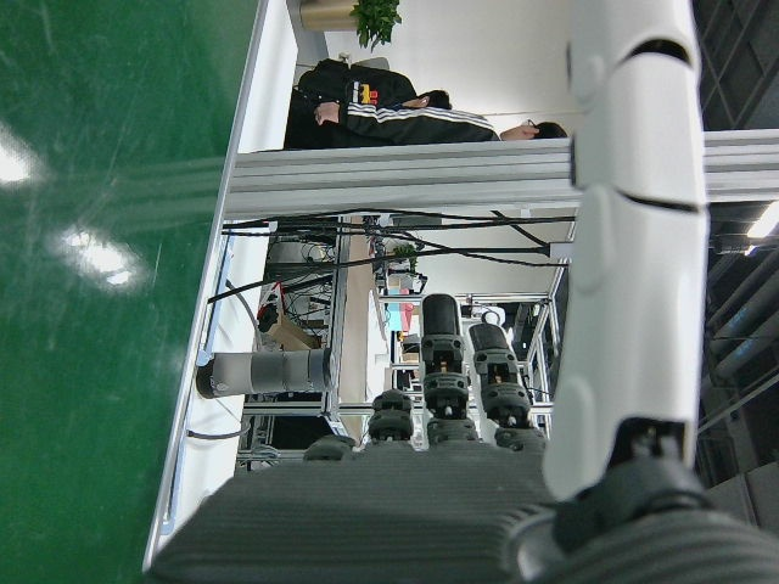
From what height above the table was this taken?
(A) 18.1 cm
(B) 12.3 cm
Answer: B
